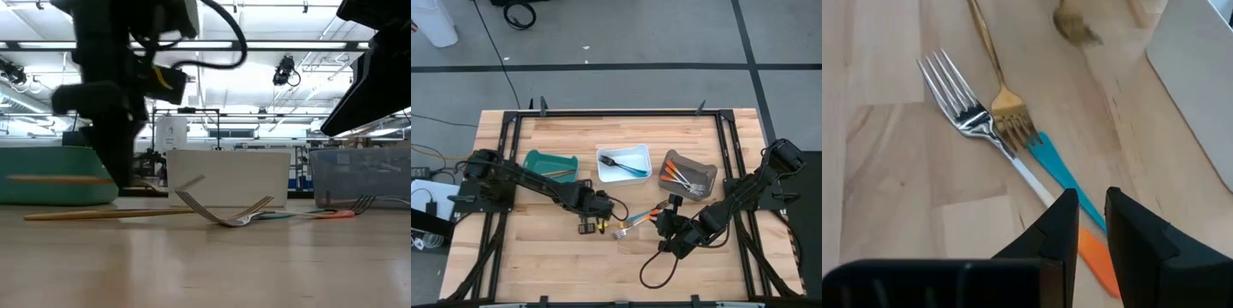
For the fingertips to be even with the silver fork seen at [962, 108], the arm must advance 11 cm.
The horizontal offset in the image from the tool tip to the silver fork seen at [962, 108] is 9 cm to the left.
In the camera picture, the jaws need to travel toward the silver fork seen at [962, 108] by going up.
